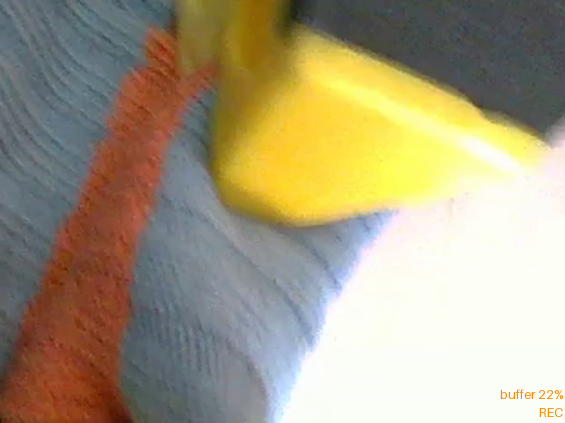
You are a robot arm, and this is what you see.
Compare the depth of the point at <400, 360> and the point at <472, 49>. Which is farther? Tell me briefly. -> Farther: the point at <400, 360>
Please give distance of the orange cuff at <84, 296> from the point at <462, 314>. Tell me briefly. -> ~11.2 cm
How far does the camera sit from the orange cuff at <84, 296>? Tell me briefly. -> It's about 9.1 cm away.
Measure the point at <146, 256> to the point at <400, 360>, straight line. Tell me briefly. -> approx 8.7 cm
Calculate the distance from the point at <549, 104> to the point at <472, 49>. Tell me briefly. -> Looks like 1.4 cm.
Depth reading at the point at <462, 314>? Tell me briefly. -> Roughly 17.9 cm from the viewpoint.
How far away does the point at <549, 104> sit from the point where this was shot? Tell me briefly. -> I'd say 8.4 cm.
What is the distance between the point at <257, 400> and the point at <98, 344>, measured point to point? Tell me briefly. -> The distance is about 2.1 cm.
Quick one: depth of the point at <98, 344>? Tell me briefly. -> It's roughly 8.9 cm from the lens.
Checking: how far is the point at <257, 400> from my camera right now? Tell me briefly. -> Depth: 9.0 cm.
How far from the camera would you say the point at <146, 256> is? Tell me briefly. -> 9.1 cm.
